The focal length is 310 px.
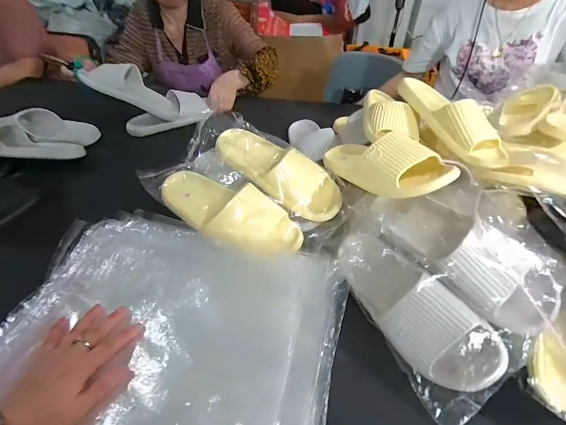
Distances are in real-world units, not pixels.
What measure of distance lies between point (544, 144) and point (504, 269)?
0.462 meters

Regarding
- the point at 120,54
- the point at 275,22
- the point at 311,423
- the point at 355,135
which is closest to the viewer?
the point at 311,423

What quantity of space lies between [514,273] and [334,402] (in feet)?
0.937

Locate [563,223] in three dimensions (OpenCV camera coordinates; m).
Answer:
(0.346, 0.014, 0.387)

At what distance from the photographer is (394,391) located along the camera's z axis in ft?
1.446

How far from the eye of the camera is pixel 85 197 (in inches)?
30.48

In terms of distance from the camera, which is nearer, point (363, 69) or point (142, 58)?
point (142, 58)

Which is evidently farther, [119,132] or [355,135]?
[119,132]

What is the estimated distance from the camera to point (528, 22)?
869mm

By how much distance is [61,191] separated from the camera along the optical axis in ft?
2.331

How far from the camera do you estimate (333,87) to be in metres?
1.512

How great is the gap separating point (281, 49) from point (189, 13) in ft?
3.756

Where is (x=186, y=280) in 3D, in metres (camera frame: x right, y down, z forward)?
(-0.148, 0.105, 0.482)

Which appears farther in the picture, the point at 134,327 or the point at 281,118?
the point at 281,118

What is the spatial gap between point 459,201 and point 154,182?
51.0cm

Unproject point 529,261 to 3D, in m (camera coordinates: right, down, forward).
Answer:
(0.295, 0.059, 0.375)

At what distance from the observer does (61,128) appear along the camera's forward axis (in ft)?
2.820

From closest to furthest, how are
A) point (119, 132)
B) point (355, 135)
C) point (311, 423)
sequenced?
point (311, 423), point (355, 135), point (119, 132)

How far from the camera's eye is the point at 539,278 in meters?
0.370

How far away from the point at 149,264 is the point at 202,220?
0.108m

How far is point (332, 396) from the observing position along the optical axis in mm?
437

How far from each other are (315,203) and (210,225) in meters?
0.187

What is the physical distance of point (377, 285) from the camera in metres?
0.475
